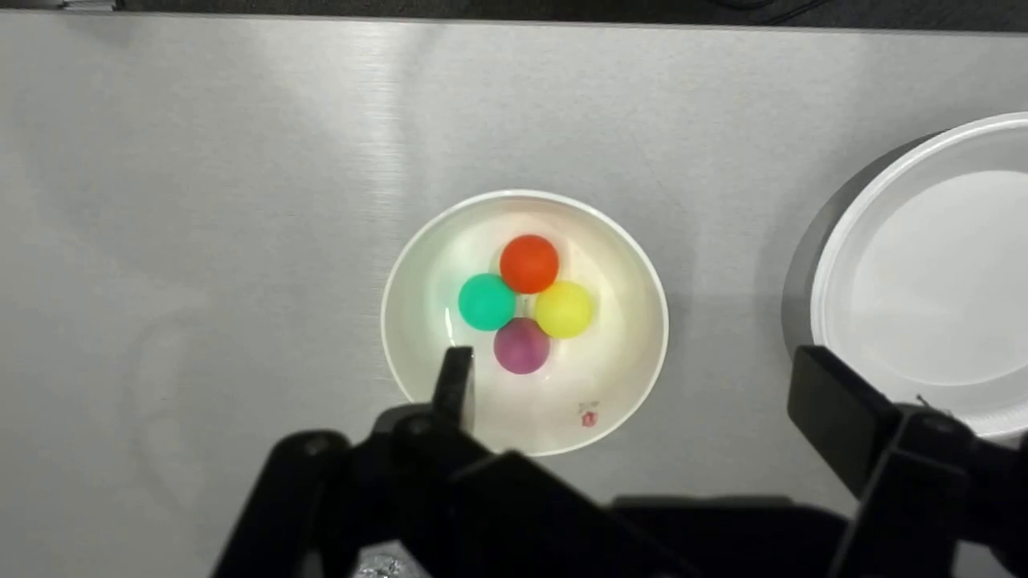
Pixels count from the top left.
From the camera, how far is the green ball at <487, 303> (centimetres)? Depth: 39 cm.
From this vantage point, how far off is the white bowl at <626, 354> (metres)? Approximately 0.39 m.
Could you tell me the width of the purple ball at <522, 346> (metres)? Approximately 0.04 m.
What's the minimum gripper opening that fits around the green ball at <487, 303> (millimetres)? About 37 mm across.
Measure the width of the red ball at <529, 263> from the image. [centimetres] Best guess: 4 cm.
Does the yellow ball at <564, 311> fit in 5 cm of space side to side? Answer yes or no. Yes
